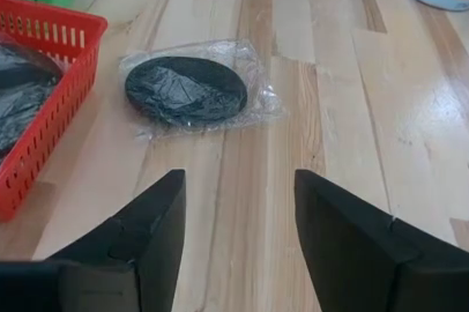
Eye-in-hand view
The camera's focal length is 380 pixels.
The physical length of the dark grey round disc at (187, 91) comes to roughly ninety-seven millimetres.
The range from the camera to the dark grey round disc at (187, 91) is two hundred ninety-eight millimetres.
